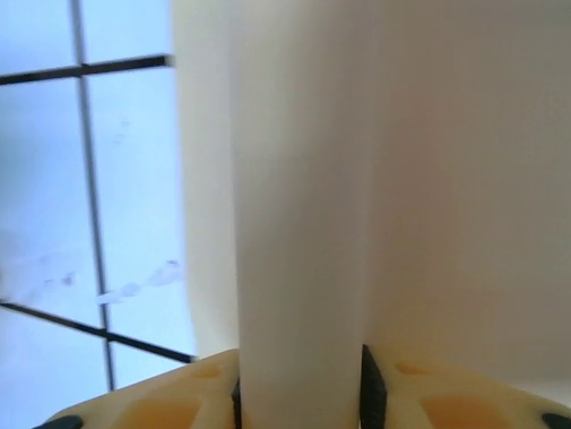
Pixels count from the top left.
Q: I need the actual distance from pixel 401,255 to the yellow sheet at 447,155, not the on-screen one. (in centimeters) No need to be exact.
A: 3 cm
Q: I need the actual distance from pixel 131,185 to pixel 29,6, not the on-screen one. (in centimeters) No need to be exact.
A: 8 cm
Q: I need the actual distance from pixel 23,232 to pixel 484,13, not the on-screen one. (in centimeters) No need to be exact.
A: 19 cm
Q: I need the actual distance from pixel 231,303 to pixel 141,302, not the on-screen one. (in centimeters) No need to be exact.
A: 4 cm
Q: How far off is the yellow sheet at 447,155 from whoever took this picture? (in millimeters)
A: 105 mm
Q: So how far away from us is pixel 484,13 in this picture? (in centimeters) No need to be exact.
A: 10 cm
